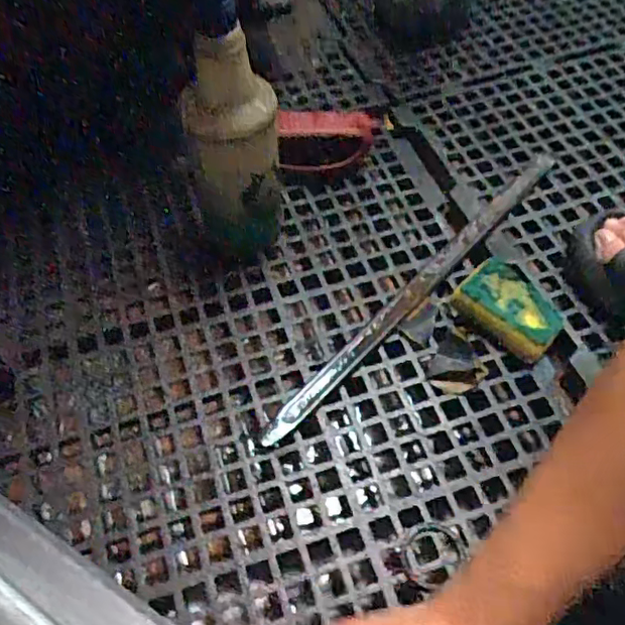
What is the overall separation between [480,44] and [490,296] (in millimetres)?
464

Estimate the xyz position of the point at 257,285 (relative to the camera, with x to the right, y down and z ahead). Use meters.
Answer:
(-0.055, -0.027, 0.596)

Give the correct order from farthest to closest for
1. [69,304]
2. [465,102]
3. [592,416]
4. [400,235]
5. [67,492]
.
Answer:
[465,102] > [400,235] > [69,304] > [67,492] > [592,416]

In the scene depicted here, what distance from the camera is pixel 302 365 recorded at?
21.91 inches

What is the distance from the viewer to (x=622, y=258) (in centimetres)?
56.9

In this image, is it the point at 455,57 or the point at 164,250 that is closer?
the point at 164,250

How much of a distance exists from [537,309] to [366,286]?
165 millimetres

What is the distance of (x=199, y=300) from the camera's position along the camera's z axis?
1.907ft

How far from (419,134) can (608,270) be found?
0.925 feet

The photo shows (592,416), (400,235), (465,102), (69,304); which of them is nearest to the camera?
(592,416)

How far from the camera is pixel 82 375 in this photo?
0.552m

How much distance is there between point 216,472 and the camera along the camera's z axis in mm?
502

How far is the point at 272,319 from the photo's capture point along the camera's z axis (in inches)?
23.01

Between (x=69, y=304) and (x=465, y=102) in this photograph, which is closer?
(x=69, y=304)

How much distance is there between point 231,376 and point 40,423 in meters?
0.171

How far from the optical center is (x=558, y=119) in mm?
749

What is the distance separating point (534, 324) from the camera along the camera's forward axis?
55.2 cm

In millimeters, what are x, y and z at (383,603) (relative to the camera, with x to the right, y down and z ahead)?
(53, 216, 443)

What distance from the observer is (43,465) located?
0.507m

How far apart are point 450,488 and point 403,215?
30.7 cm

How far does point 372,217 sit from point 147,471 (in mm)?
349

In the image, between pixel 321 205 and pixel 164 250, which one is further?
pixel 321 205

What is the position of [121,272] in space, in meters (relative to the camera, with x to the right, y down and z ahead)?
(-0.189, -0.039, 0.590)
